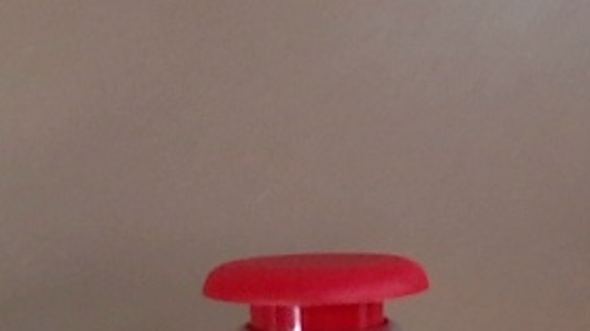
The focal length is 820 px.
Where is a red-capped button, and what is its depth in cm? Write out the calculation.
Location: (325, 295)
Edges: (211, 297), (393, 297)
Size in the image = 393 - 211 = 182 px
True size ≈ 3.1 cm
Depth = focal length × true size / size in the image = 820 × 3.1 / 182 = 14.0 cm
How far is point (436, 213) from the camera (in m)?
0.410
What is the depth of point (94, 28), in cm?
38.7
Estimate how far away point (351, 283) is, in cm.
13.4
